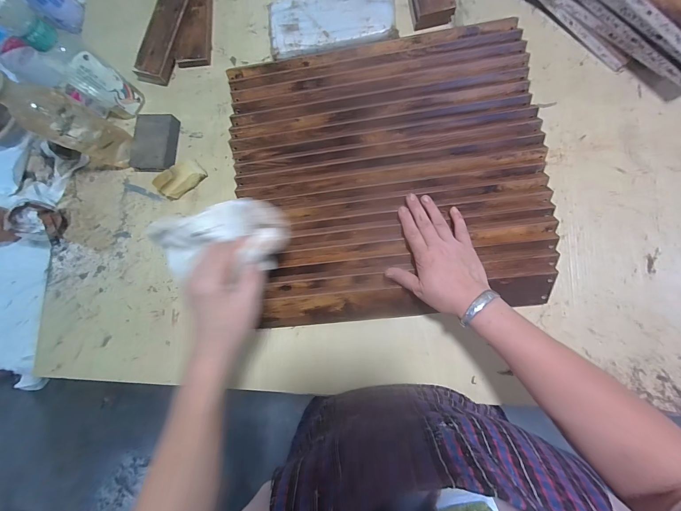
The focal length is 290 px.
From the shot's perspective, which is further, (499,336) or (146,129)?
(146,129)

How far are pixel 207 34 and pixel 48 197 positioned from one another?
17.18 inches

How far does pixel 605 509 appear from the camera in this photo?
7.00 inches

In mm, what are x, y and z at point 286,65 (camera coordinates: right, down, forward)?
(-89, -313, 473)

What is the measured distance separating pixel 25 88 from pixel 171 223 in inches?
11.27

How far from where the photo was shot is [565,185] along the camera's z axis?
45.0 centimetres

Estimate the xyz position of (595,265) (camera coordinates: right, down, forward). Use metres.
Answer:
(0.382, 0.014, 0.429)

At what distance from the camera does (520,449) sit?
20.5 cm

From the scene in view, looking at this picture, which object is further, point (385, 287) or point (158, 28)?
point (158, 28)

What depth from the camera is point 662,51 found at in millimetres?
413

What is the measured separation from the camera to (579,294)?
428 millimetres

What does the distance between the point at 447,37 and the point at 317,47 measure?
20.6 cm

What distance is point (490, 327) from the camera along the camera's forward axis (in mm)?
333

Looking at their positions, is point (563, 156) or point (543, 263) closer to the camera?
point (543, 263)

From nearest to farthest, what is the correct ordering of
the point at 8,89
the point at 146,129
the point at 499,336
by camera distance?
the point at 499,336
the point at 8,89
the point at 146,129

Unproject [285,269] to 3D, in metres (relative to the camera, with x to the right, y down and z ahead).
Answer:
(-0.083, 0.022, 0.433)

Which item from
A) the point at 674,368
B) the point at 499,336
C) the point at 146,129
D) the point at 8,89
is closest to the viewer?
the point at 499,336

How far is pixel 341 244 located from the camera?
0.425m

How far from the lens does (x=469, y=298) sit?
352 mm

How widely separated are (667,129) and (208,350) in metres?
0.722

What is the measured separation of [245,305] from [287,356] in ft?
0.641

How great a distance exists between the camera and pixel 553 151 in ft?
1.508

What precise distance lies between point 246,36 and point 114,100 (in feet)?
0.873
